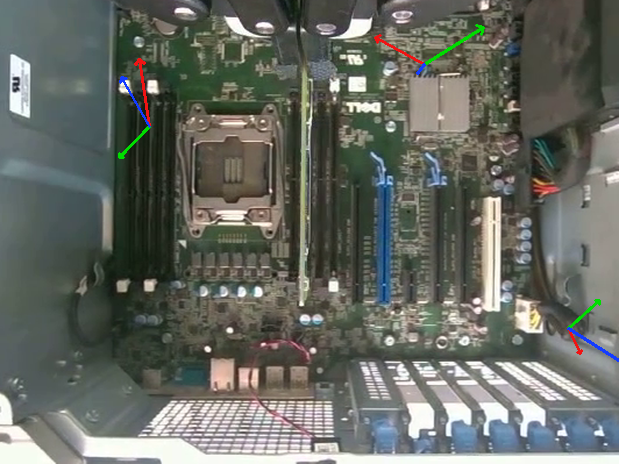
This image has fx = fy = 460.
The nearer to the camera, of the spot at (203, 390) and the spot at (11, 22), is the spot at (11, 22).
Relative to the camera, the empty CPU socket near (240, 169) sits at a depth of 35 centimetres.
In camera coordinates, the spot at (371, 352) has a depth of 35 centimetres.
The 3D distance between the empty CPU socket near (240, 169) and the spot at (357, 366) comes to 17 centimetres.
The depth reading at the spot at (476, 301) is 34 centimetres.
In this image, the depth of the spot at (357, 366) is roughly 33 centimetres.
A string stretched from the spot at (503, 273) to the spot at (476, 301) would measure 3 centimetres.
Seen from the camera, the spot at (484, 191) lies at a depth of 35 centimetres.
